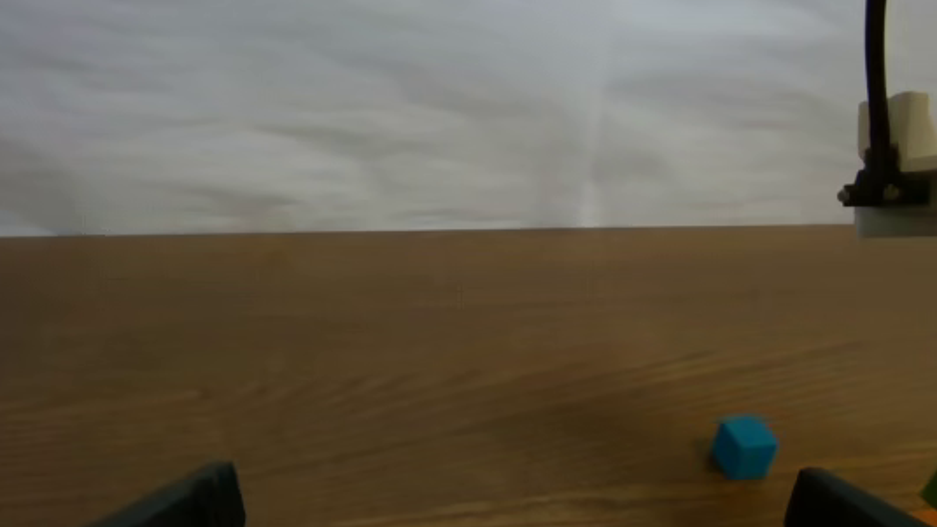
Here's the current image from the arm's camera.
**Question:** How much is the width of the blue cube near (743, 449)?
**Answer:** 3.6 cm

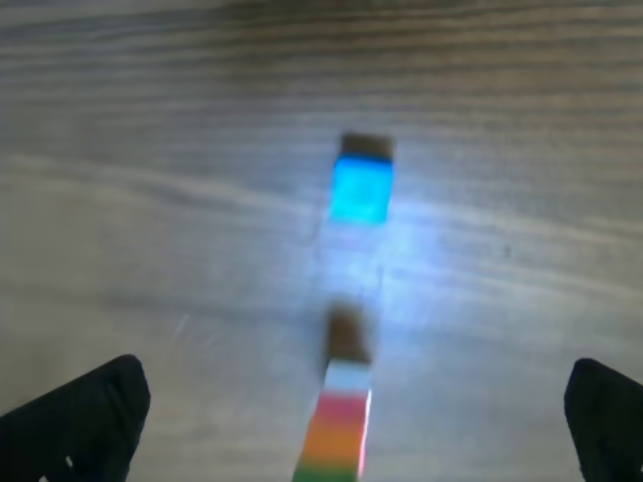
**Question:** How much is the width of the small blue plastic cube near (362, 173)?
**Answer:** 2.8 cm

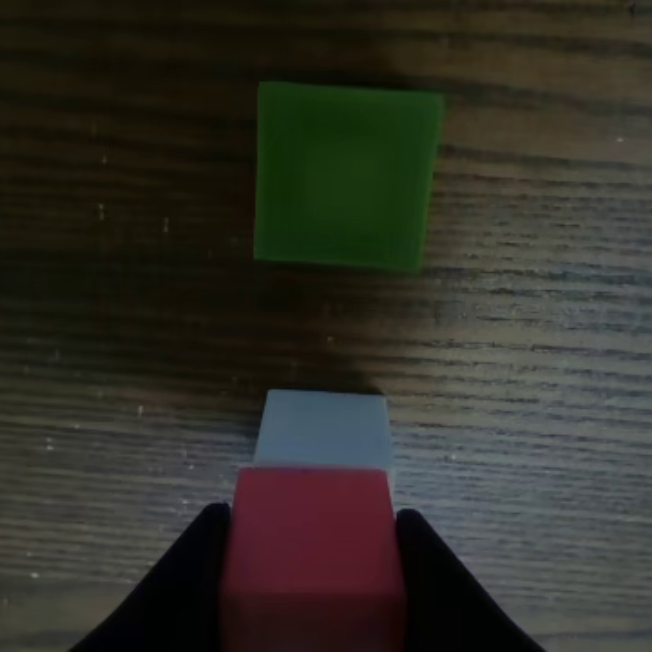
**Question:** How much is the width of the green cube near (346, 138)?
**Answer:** 2.5 cm

